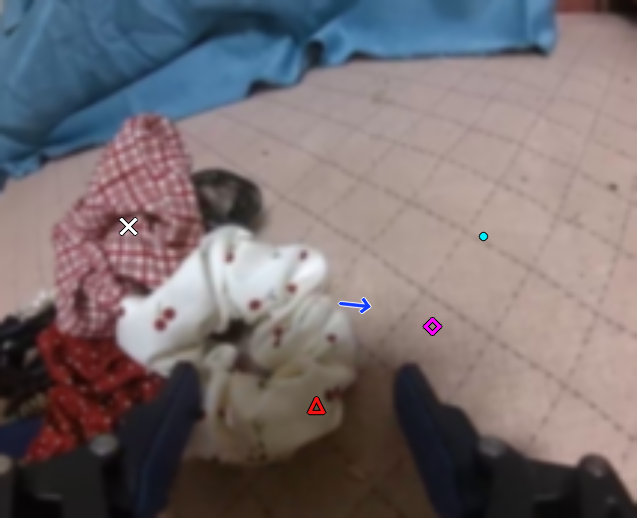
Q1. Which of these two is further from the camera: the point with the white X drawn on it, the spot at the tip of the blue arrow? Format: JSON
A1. {"value": "spot at the tip of the blue arrow"}

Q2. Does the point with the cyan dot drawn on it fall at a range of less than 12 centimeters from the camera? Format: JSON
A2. {"value": false}

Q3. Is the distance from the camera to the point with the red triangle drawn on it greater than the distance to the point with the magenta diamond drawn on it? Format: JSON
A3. {"value": false}

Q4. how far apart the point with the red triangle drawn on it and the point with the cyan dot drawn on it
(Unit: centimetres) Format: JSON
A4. {"value_cm": 10.3}

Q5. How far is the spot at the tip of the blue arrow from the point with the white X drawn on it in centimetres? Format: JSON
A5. {"value_cm": 9.7}

